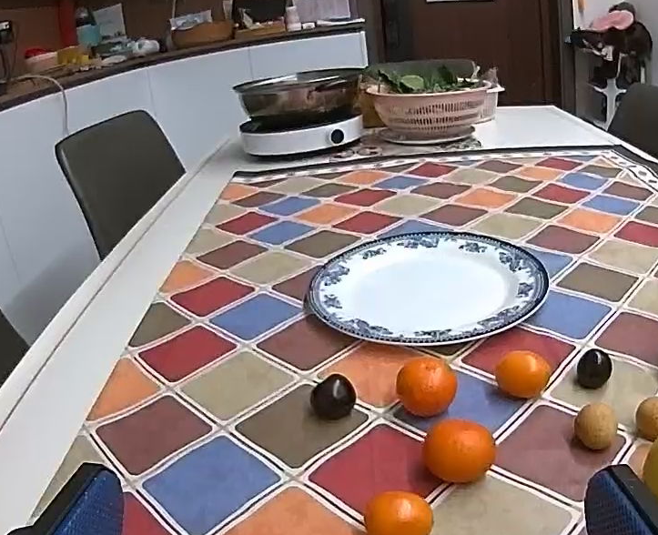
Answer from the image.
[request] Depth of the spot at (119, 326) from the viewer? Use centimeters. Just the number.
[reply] 52.5
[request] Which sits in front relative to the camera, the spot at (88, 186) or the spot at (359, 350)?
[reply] spot at (359, 350)
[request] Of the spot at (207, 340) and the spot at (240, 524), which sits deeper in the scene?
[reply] spot at (207, 340)
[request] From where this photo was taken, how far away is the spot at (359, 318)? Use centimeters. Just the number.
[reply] 46.6
